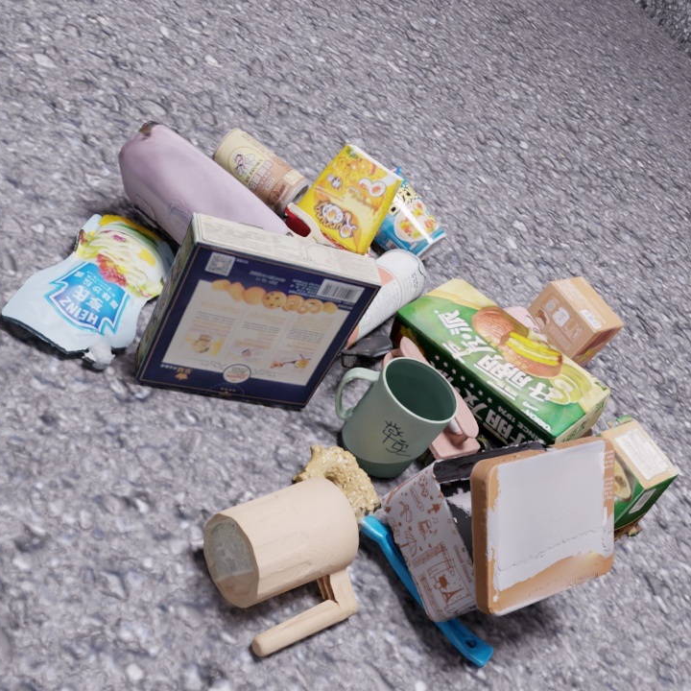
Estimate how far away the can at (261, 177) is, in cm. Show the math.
Edge pixels: (223, 136), (298, 198)
Actual span parallel to the image plane ≈ 12.3 cm
Span in pixels = √((298 - 223)² + (198 - 136)²) = 97 px
Focal length ≈ 880 px
Distance from the camera = focal length · actual span / span in pixels = 880 · 12.3 / 97 = 111.6 cm
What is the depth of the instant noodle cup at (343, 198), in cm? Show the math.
Edge pixels: (378, 161), (325, 237)
Actual span parallel to the image plane ≈ 11.2 cm
Span in pixels = √((378 - 325)² + (237 - 161)²) = 93 px
Distance from the camera = focal length · actual span / span in pixels = 880 · 11.2 / 93 = 106.0 cm
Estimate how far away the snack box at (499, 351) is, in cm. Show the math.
Edge pixels: (407, 303), (583, 436)
Actual span parallel to the image plane ≈ 25.3 cm
Span in pixels = √((583 - 407)² + (436 - 303)²) = 221 px
Distance from the camera = focal length · actual span / span in pixels = 880 · 25.3 / 221 = 100.7 cm
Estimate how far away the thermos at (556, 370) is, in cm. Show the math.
Edge pixels: (503, 308), (604, 406)
Actual span parallel to the image plane ≈ 17.6 cm
Span in pixels = √((604 - 503)² + (406 - 308)²) = 141 px
Distance from the camera = focal length · actual span / span in pixels = 880 · 17.6 / 141 = 109.8 cm
